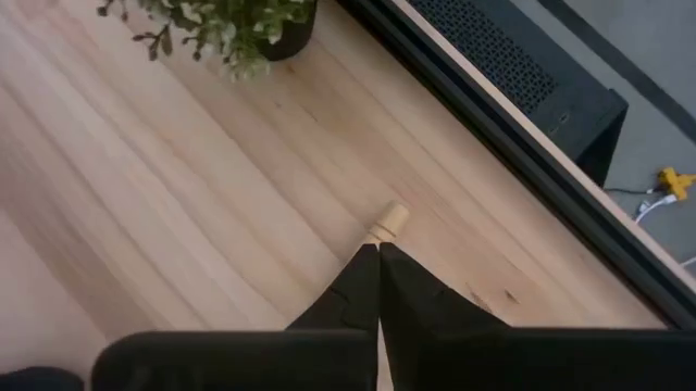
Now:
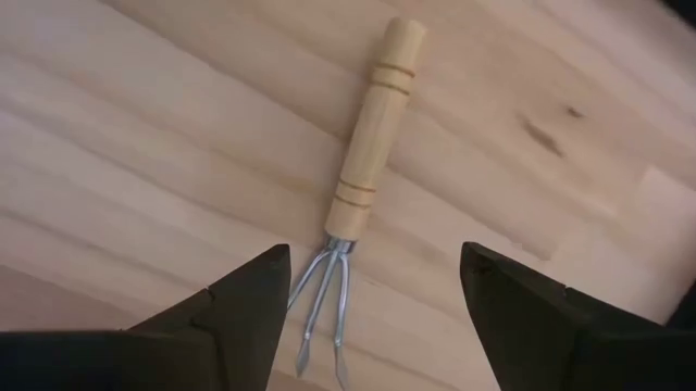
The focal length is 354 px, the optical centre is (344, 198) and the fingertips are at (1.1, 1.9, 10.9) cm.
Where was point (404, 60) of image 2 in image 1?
[388, 225]
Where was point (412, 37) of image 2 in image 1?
[396, 214]
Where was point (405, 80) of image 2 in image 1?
[388, 237]
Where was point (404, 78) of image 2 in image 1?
[388, 236]
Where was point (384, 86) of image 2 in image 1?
[374, 236]
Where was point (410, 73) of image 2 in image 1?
[393, 234]
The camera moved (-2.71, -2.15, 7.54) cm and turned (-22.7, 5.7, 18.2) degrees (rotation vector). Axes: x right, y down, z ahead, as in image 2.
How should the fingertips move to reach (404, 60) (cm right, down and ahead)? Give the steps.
Same point in image 1: (388, 225)
Lens distortion: small
Corrected for the turn = (388, 225) rotated by (22.7, -5.7, -18.2) degrees = (338, 73)
Disparity in x = 338 - 404 = -66 px
Pixels from centre = 338 - 344 = -6 px
Depth = (focal length * move right - pixels from centre * move ahead) / disparity = (354 * (-2.71) - (-6) * 7.54) / (-66) = (-959.34 - (-45.24)) / (-66) = -914.1 / (-66) = 13.8 cm
Right of the camera = (x - centre x) * depth / focal length = (404 - 344) * 13.8 / 354 = 2.3 cm
Down from the camera = (y - centre y) * depth / focal length = (60 - 198) * 13.8 / 354 = -5.4 cm
From the fingertips = (right, down, depth) - fingertips = (2.3, -5.4, 13.8) - (1.1, 1.9, 10.9) = (1.2, -7.3, 2.9) cm
Would the fingertips close on that exact spot? no
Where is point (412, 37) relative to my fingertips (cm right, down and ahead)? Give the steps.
Same point in image 1: (396, 214)
Lens distortion: small
Corrected for the turn = (396, 214) rotated by (22.7, -5.7, -18.2) degrees = (342, 58)
Disparity in x = 342 - 412 = -70 px
Pixels from centre = 342 - 344 = -2 px
Depth = (focal length * move right - pixels from centre * move ahead) / disparity = (354 * (-2.71) - (-2) * 7.54) / (-70) = (-959.34 - (-15.08)) / (-70) = -944.26 / (-70) = 13.5 cm
Right of the camera = (x - centre x) * depth / focal length = (412 - 344) * 13.5 / 354 = 2.6 cm
Down from the camera = (y - centre y) * depth / focal length = (37 - 198) * 13.5 / 354 = -6.1 cm
From the fingertips = (right, down, depth) - fingertips = (2.6, -6.1, 13.5) - (1.1, 1.9, 10.9) = (1.5, -8.0, 2.6) cm
Would the fingertips close on that exact spot? no
